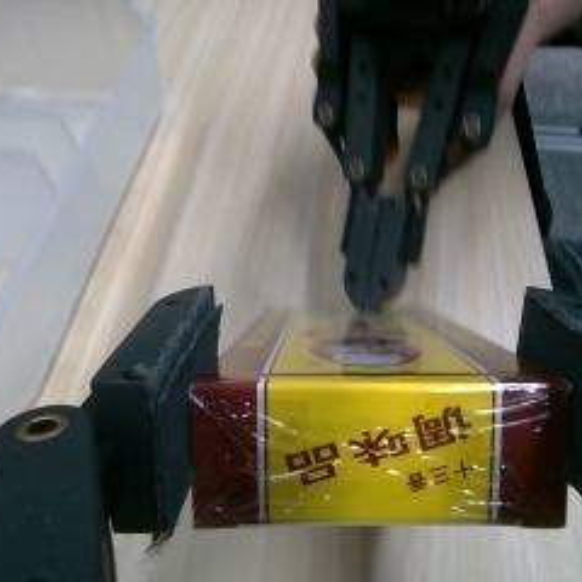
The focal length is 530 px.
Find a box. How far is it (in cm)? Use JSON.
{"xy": [374, 418], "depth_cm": 7.0}
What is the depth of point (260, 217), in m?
0.253
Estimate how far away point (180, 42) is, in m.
0.353
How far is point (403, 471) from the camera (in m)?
0.071
